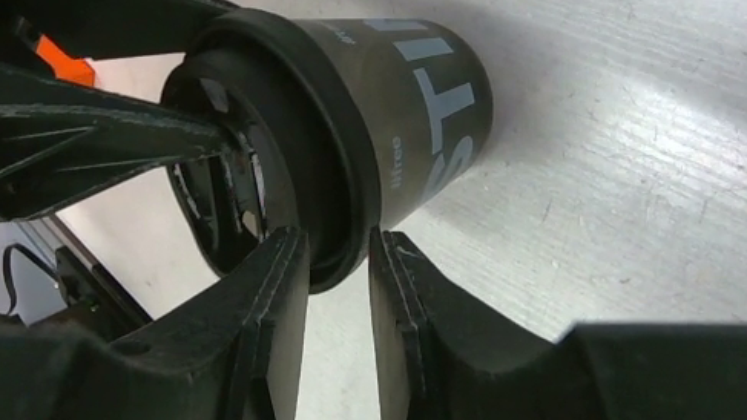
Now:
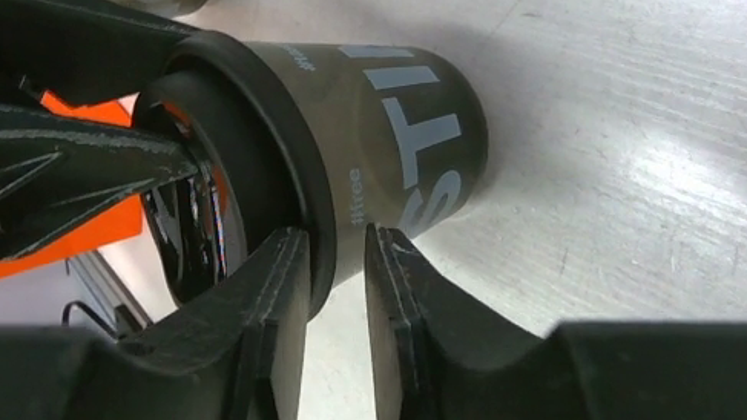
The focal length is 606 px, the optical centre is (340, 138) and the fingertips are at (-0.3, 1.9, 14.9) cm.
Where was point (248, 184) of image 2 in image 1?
[300, 163]
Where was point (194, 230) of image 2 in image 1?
[228, 202]
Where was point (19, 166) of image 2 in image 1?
[47, 134]
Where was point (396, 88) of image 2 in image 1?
[422, 59]
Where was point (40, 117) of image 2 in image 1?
[85, 92]
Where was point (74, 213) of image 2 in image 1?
[95, 181]
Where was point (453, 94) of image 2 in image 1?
[464, 62]
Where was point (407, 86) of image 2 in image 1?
[430, 57]
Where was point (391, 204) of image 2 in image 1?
[421, 170]
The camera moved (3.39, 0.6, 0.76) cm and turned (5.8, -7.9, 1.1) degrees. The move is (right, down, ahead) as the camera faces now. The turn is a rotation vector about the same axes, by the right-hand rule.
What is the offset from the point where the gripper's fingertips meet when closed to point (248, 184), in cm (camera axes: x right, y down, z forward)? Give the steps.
Same point in image 1: (300, 163)
Lens distortion: small
Without the rotation = (300, 163) rotated by (-5.8, 7.9, -1.1) degrees = (385, 225)
Parallax in x = 385 − 248 = 137 px
Pixels from centre = 385 − 340 = 45 px
Depth = (focal length × move right − pixels from centre × move ahead) / parallax = (606 × 3.39 − 45 × 0.76) / 137 = (2054.34 − 34.2) / 137 = 2020.14 / 137 = 14.7 cm
Right of the camera = (x − centre x) × depth / focal length = (248 − 340) × 14.7 / 606 = -2.2 cm
Down from the camera = (y − centre y) × depth / focal length = (184 − 138) × 14.7 / 606 = 1.1 cm
Offset = (right, down, depth) − fingertips = (-2.2, 1.1, 14.7) − (-0.3, 1.9, 14.9) = (-1.9, -0.8, -0.2) cm
Between the fingers? yes
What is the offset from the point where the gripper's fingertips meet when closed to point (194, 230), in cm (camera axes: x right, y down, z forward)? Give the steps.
Same point in image 1: (228, 202)
Lens distortion: small
Without the rotation = (228, 202) rotated by (-5.8, 7.9, -1.1) degrees = (314, 265)
Parallax in x = 314 − 194 = 120 px
Pixels from centre = 314 − 340 = -26 px
Depth = (focal length × move right − pixels from centre × move ahead) / parallax = (606 × 3.39 − (-26) × 0.76) / 120 = (2054.34 − (-19.76)) / 120 = 2074.1 / 120 = 17.3 cm
Right of the camera = (x − centre x) × depth / focal length = (194 − 340) × 17.3 / 606 = -4.2 cm
Down from the camera = (y − centre y) × depth / focal length = (230 − 138) × 17.3 / 606 = 2.6 cm
Offset = (right, down, depth) − fingertips = (-4.2, 2.6, 17.3) − (-0.3, 1.9, 14.9) = (-3.9, 0.7, 2.4) cm
Between the fingers? no
